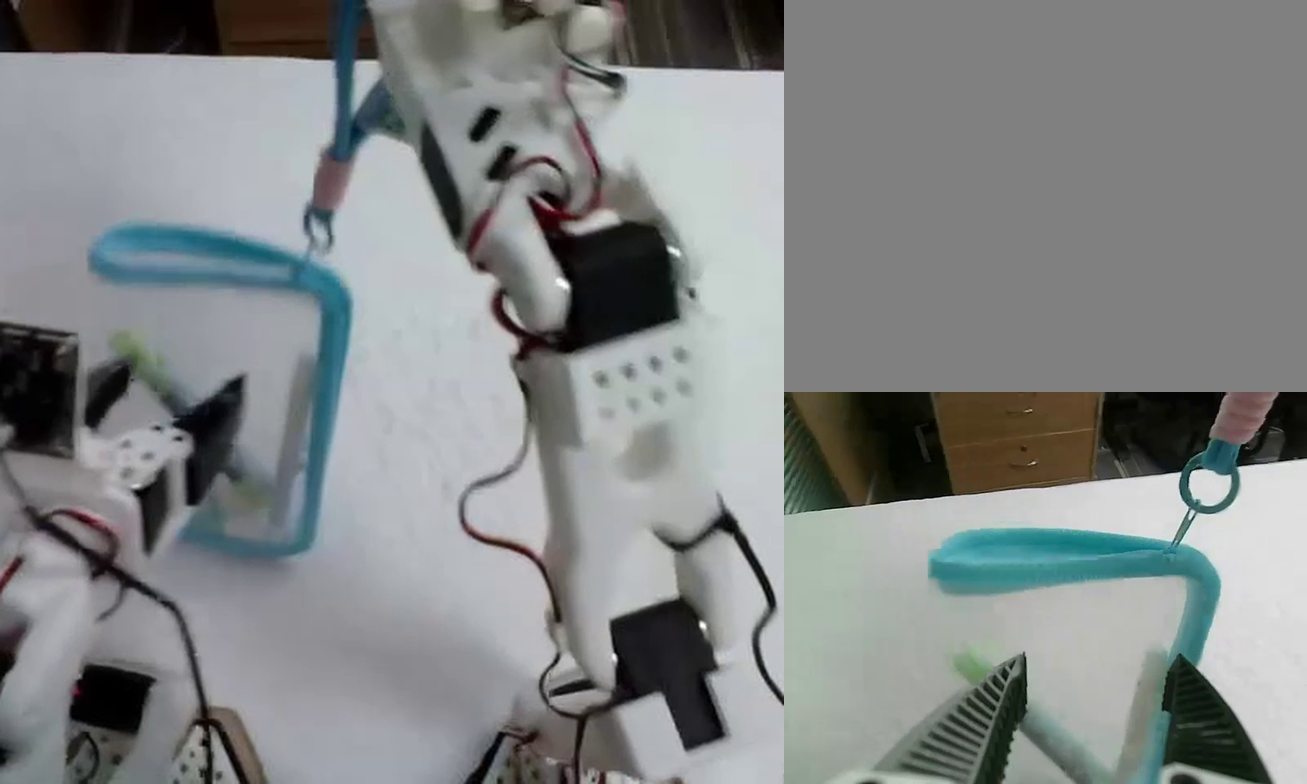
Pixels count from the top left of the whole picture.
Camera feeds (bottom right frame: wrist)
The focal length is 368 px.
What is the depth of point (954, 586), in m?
0.40
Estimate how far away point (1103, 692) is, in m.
0.32
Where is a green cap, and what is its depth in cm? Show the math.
Position in the image: (973, 666)
Edges: (962, 675), (979, 656)
Size in the image = √((979 - 962)² + (675 - 656)²) = 25 px
True size ≈ 2.2 cm
Distance from the camera = focal length × true size / size in the image = 368 × 2.2 / 25 = 32.4 cm
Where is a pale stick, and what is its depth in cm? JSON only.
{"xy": [1143, 695], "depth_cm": 31.8}
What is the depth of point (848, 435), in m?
1.13
